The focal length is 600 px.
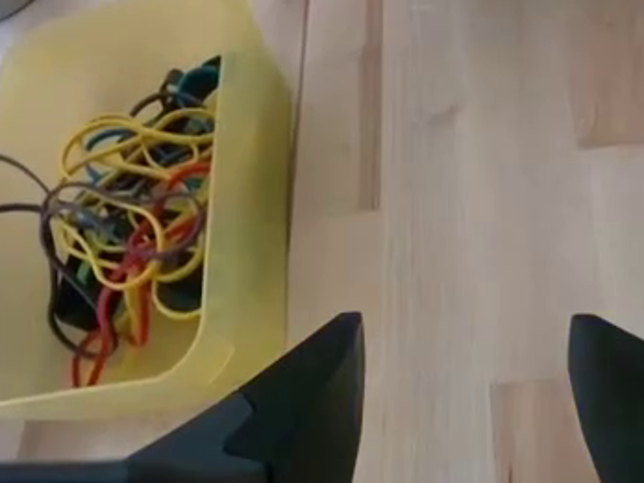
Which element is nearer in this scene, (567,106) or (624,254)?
(624,254)

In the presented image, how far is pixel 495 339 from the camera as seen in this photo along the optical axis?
0.724ft

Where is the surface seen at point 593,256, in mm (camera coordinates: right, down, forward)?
(103, 6, 216)

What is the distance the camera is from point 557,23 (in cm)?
26.4

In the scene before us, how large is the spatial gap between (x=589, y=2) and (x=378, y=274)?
0.160 metres

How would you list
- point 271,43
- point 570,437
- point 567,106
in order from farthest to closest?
point 271,43 → point 567,106 → point 570,437

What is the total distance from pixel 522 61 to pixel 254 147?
0.127 meters

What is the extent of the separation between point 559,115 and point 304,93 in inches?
5.18

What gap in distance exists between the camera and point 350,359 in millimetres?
89

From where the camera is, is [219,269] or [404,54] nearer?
[219,269]

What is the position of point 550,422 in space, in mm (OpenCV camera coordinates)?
(80, 64, 200)

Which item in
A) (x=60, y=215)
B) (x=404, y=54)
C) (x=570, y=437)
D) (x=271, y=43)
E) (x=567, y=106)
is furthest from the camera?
(x=271, y=43)

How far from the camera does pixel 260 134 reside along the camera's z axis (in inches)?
10.53

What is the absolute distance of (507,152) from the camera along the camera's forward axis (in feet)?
0.818

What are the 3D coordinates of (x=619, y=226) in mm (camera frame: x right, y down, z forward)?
(114, -6, 216)

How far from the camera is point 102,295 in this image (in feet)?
0.849

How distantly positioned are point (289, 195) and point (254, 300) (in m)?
0.072

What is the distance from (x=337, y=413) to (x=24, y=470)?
5.0 cm

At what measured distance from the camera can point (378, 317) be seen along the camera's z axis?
0.805 feet

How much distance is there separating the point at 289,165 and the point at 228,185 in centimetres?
7.3

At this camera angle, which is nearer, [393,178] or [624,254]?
[624,254]

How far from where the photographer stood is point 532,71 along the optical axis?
10.25 inches

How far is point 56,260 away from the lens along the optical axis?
27.3 cm
